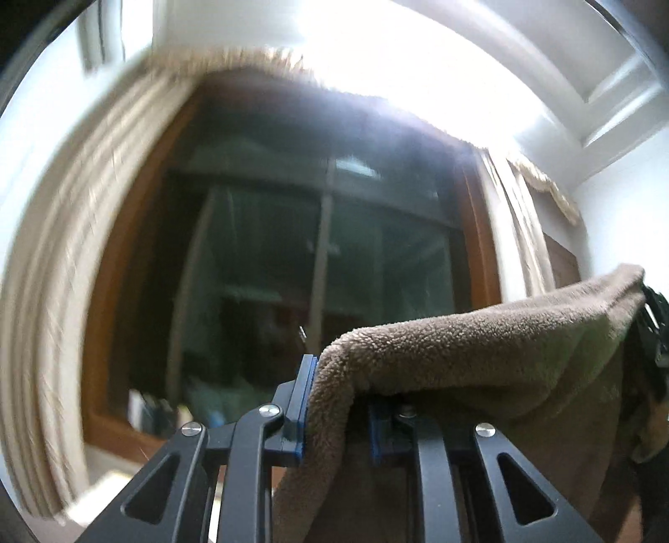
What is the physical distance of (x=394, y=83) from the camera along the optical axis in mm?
1042

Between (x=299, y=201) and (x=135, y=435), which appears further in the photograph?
(x=299, y=201)

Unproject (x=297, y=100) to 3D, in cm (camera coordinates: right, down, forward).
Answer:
(-20.5, -102.6, 111.0)

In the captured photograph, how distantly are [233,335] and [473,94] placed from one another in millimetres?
1842

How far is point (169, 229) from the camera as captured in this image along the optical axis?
861 millimetres

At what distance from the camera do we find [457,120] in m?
1.126

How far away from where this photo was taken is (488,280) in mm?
1004

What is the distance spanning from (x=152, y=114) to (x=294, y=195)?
75.6 centimetres

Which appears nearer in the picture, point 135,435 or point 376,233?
point 135,435

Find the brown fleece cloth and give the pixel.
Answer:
(481, 347)

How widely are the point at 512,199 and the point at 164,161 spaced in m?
1.640

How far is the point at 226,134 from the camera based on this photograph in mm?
1015

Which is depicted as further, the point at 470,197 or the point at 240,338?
the point at 470,197

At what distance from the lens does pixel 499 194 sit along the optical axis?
1064 mm

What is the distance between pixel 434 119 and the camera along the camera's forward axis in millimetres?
1104

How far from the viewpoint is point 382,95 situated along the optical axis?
40.63 inches

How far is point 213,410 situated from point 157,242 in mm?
671

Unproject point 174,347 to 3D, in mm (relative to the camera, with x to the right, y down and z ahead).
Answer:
(-554, 200, 748)
